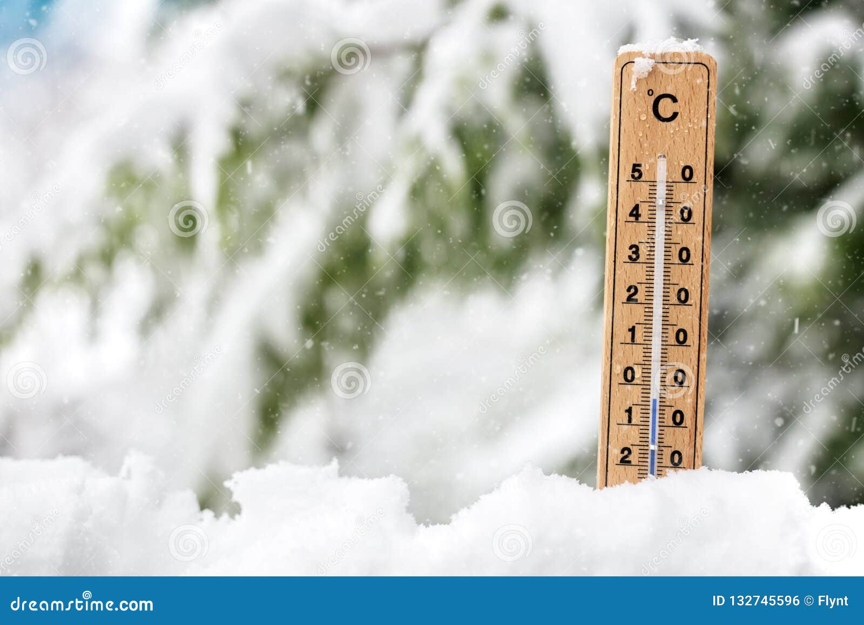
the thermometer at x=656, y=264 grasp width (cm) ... 4.0
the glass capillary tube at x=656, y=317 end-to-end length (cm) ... 12.6
